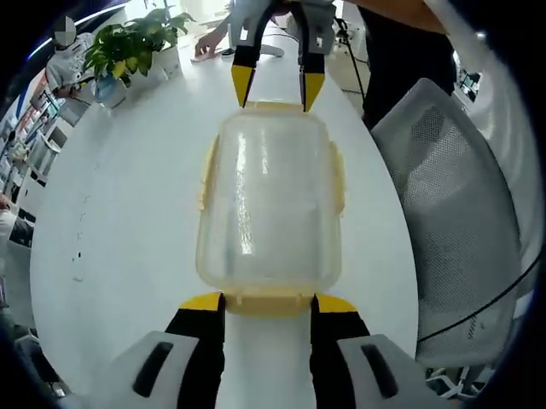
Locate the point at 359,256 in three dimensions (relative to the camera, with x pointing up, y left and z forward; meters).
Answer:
(-0.057, -0.112, 0.201)

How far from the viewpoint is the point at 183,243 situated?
209 mm

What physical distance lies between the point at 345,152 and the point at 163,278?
32.4 centimetres

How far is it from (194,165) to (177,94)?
285 millimetres

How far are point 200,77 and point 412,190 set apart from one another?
58.8 cm

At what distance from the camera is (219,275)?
162mm

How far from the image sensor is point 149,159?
26.6 cm

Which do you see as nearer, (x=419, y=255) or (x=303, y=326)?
(x=303, y=326)

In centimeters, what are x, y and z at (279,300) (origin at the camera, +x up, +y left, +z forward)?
(-5.7, -0.6, 10.4)

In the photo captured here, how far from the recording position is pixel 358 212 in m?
0.223

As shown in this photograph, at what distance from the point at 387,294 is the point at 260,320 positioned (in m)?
0.165

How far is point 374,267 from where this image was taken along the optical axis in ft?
0.641

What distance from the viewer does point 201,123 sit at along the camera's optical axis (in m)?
0.293

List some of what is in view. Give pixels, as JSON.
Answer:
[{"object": "leafy green potted plant", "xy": [136, 43]}, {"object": "round white table", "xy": [111, 239]}, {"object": "grey mesh office chair", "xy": [451, 214]}]

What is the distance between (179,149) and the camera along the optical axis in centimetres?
27.0

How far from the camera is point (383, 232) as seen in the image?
213mm

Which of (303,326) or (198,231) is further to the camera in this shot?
(198,231)

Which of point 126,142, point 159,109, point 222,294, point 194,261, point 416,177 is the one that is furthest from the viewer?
point 159,109
